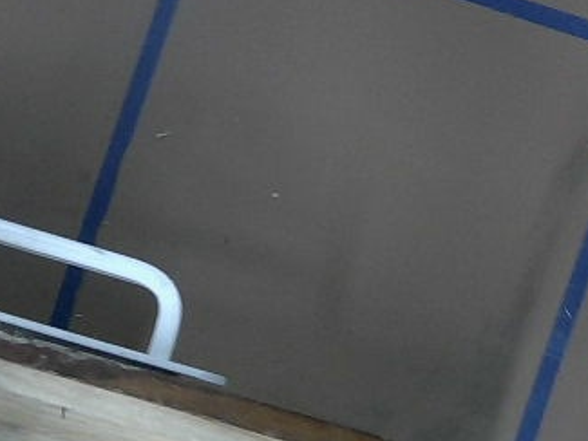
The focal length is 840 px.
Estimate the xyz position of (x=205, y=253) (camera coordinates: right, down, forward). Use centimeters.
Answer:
(-4.5, 1.7, 42.6)

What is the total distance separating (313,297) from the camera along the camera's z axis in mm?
427

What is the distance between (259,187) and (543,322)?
0.159m

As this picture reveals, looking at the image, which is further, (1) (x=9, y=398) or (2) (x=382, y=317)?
(2) (x=382, y=317)

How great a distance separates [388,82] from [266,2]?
2.87 inches

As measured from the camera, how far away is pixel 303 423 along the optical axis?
249mm

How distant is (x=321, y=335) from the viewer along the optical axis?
1.398ft

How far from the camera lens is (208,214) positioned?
42.8cm

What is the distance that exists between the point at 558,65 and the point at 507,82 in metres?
0.026

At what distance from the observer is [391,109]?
435mm

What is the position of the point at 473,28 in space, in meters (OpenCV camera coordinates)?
(0.089, -0.096, 0.439)

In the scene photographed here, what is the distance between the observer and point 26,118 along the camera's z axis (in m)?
0.427

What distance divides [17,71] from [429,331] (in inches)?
9.75

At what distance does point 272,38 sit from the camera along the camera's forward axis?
1.425 ft

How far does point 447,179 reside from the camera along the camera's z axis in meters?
0.434

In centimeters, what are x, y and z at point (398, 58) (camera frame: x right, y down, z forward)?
(5.2, -8.1, 43.6)

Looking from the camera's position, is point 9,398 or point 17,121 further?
point 17,121

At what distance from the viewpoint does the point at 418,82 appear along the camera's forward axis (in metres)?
0.436

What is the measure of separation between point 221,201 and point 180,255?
0.035 m

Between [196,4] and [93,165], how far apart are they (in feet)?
0.316
